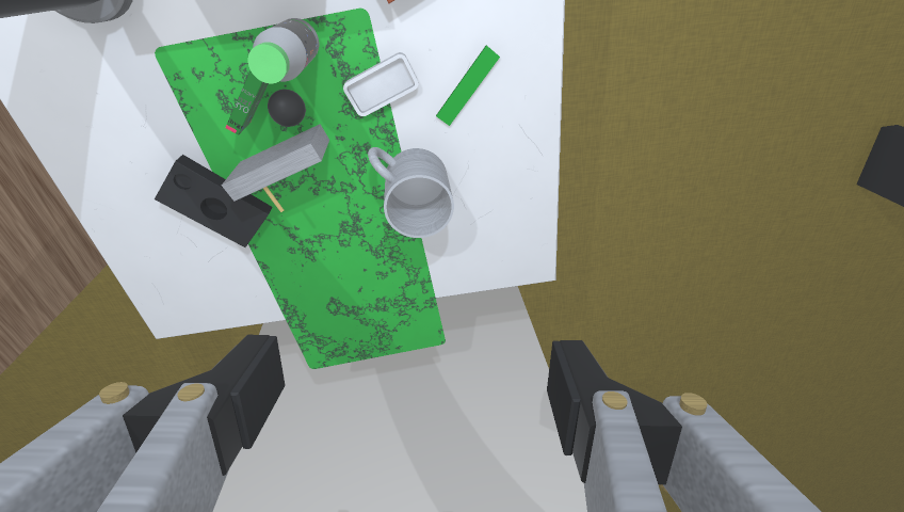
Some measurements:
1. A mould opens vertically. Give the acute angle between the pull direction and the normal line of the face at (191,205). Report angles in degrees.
0
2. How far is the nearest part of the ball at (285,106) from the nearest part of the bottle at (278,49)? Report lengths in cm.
2.6
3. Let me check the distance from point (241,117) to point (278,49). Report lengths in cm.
13.6
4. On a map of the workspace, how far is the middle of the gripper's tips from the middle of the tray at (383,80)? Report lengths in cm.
3.8
